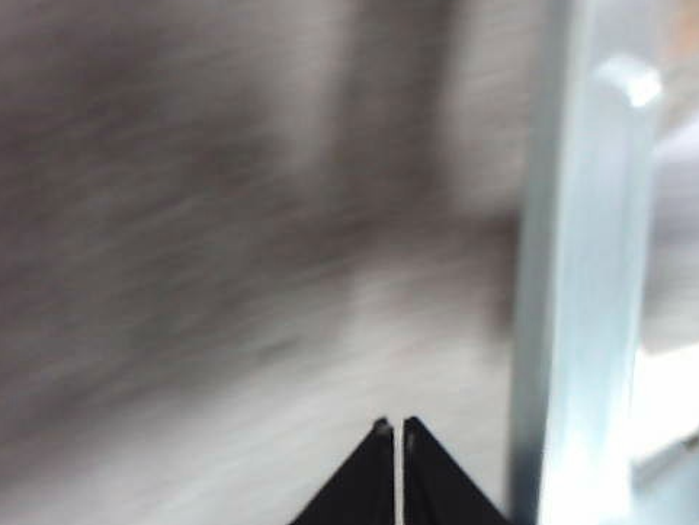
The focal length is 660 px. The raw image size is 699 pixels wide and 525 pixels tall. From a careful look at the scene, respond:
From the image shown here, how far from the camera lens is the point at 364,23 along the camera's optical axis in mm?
130

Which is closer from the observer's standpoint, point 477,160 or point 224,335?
point 224,335

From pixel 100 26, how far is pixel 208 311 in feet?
0.16

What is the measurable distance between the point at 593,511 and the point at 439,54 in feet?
0.40

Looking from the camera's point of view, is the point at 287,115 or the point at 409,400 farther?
the point at 409,400

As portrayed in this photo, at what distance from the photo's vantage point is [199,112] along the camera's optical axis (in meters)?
0.11

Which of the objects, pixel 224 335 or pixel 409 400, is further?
pixel 409 400

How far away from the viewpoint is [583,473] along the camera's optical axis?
0.534 feet

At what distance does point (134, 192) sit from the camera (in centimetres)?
10.8

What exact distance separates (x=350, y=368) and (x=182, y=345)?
0.137ft

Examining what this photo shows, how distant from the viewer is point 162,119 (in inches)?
4.25

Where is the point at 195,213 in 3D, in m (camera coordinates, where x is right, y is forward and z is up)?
(-0.026, 0.115, 0.008)

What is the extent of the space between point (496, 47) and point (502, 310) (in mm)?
72

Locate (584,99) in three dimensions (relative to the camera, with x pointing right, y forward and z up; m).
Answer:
(0.057, 0.159, 0.040)

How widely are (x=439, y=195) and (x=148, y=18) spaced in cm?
7.6

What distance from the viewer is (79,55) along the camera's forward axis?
9.8 centimetres

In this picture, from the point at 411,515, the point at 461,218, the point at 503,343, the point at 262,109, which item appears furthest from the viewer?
the point at 503,343

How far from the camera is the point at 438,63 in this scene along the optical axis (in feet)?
0.48

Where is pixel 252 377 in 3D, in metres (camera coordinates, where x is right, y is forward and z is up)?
(-0.019, 0.132, -0.023)

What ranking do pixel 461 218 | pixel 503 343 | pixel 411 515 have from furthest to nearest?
1. pixel 503 343
2. pixel 461 218
3. pixel 411 515

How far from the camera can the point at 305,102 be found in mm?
125

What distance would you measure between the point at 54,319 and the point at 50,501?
31 millimetres

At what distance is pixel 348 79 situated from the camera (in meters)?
0.13
